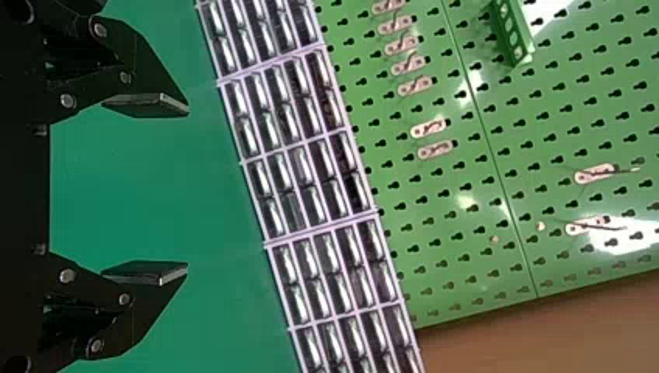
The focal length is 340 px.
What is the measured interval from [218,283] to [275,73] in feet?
1.268

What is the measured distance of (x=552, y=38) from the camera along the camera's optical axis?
0.716 m

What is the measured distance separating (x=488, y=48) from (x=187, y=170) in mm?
671

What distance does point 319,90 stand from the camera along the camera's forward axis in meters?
0.626

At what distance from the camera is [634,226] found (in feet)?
2.285

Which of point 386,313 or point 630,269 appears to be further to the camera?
point 630,269

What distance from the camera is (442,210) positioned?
0.746 metres

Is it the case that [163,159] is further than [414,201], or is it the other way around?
[414,201]

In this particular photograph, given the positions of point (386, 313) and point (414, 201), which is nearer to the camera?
point (386, 313)

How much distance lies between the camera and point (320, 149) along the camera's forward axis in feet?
2.060

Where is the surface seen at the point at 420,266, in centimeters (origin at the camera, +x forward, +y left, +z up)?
(75.2, -20.0, -17.3)

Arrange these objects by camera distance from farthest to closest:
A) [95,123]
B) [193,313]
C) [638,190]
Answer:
[638,190], [193,313], [95,123]

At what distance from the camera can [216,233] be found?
51.8cm

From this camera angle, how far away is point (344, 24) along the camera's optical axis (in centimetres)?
78.7

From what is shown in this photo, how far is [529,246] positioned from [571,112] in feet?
0.985

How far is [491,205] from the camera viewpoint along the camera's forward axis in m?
0.732

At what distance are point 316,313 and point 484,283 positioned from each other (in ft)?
1.247

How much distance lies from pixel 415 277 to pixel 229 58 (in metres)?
0.606

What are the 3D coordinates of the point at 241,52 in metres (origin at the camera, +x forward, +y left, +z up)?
(0.652, 0.175, 0.269)

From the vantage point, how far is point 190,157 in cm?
51.0

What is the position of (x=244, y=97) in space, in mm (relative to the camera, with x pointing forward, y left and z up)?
(646, 166, 178)

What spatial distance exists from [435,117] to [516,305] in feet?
1.485

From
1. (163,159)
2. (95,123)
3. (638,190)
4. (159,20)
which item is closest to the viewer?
(95,123)
